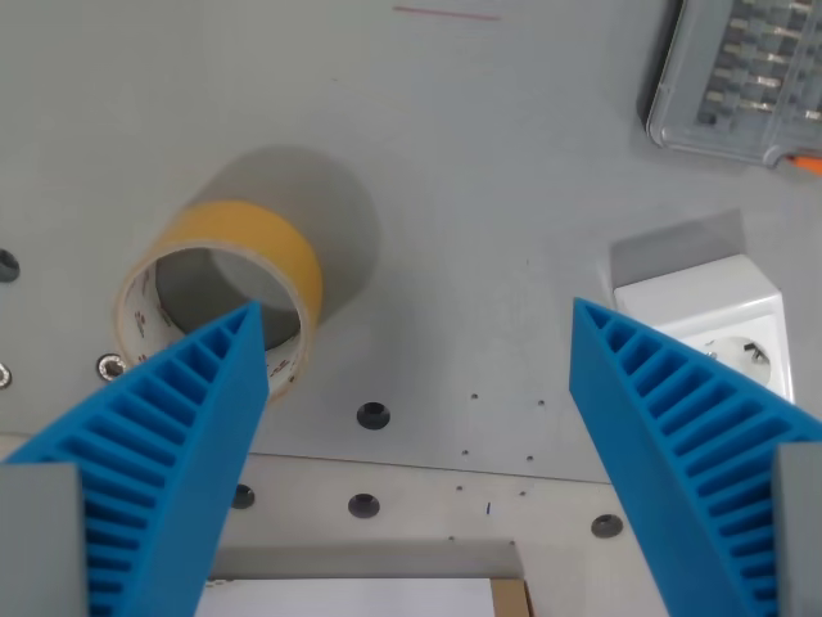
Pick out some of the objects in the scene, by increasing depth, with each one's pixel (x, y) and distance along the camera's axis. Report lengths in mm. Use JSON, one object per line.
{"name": "yellow tape roll", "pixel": [256, 234], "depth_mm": 337}
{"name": "white power socket", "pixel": [727, 310], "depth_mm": 339}

